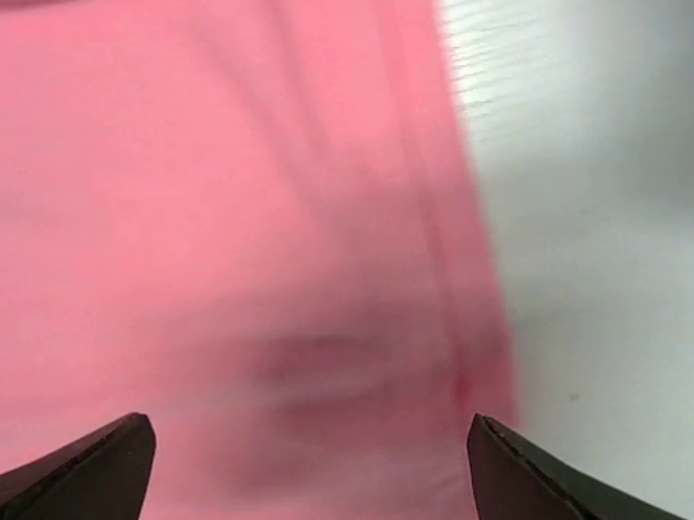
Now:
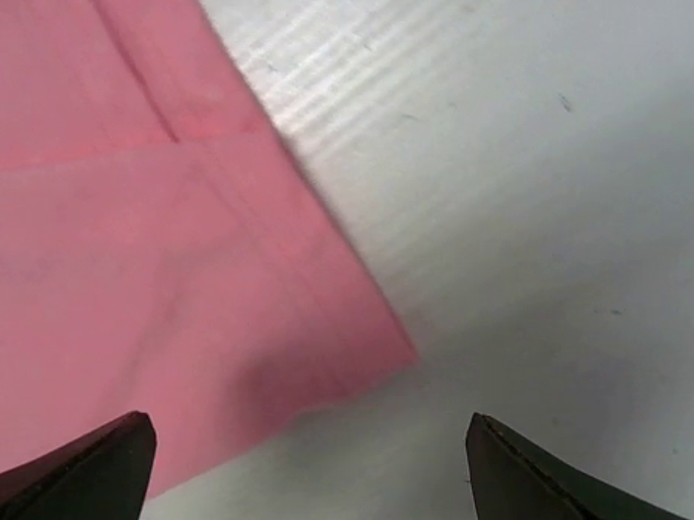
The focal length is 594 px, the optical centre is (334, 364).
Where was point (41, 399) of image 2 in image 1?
out of view
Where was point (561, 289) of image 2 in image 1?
out of view
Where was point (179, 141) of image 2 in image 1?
hidden
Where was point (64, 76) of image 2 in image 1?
hidden
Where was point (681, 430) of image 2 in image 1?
out of view
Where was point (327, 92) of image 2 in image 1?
hidden
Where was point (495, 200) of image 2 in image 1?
out of view
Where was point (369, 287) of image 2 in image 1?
out of view
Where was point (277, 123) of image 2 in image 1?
hidden
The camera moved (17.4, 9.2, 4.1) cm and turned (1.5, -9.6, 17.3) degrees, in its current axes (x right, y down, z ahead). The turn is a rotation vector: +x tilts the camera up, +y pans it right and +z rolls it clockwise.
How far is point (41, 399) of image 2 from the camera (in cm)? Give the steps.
Match in image 1: out of view, so can't triangulate
Depth by eye ≈ 20.2 cm
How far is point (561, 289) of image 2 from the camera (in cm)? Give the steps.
Match in image 1: out of view, so can't triangulate
Depth by eye ≈ 17.1 cm
